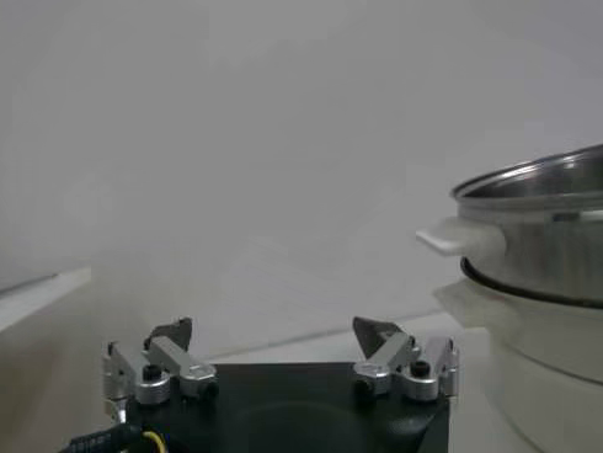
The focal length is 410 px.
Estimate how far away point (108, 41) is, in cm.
64.1
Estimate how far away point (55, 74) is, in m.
0.657
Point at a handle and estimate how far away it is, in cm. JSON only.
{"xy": [471, 239], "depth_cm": 30.2}
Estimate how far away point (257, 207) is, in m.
0.655
